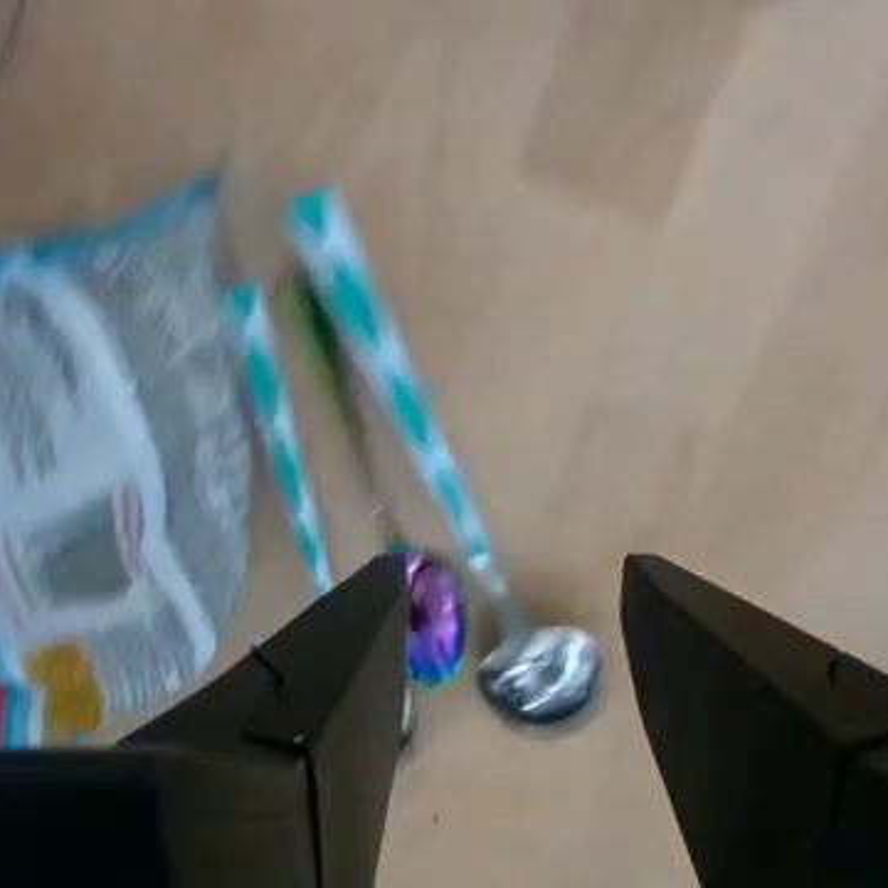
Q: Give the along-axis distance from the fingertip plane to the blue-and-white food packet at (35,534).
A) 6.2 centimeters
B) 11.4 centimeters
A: A
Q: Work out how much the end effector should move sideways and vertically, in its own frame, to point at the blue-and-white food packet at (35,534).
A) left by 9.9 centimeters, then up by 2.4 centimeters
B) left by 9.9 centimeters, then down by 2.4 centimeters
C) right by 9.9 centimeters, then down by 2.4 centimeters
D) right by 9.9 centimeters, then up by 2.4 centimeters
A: B
